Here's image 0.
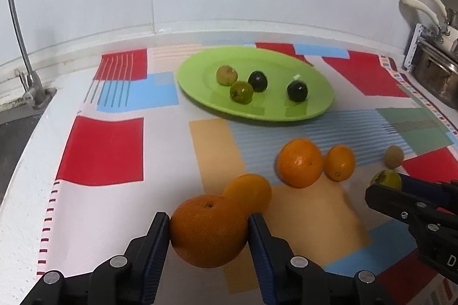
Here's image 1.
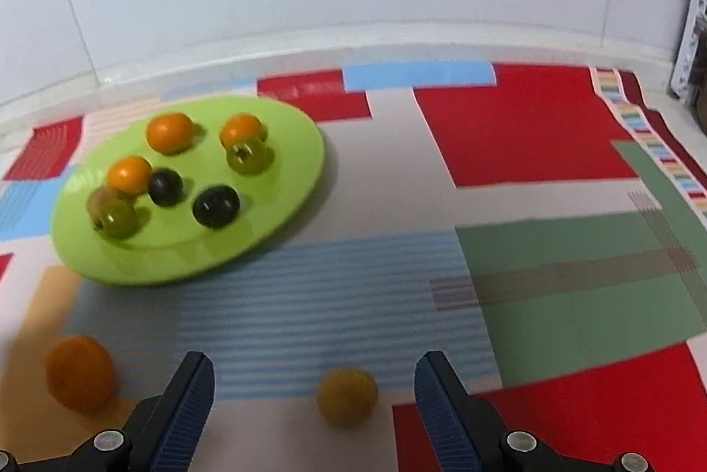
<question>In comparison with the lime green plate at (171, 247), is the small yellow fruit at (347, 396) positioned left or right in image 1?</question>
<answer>Right</answer>
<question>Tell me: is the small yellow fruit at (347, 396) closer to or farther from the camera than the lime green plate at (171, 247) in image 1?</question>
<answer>Closer</answer>
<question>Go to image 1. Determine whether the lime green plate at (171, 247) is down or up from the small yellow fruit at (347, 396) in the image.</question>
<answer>Up</answer>
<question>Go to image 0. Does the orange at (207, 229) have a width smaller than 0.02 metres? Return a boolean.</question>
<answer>False</answer>
